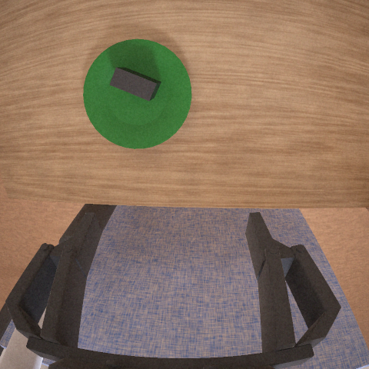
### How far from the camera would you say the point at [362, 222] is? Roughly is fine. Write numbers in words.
one hundred forty-six centimetres

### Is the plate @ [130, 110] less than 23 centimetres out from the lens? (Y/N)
N

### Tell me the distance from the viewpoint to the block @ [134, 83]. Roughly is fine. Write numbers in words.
thirty-four centimetres

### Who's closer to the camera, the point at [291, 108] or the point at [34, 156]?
the point at [291, 108]

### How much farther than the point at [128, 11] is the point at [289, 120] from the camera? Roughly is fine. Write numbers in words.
seven centimetres

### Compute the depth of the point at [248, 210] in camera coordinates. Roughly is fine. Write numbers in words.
ninety-eight centimetres

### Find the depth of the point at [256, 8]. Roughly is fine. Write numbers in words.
thirty-one centimetres

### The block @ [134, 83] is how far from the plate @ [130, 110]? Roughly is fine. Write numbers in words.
seven centimetres

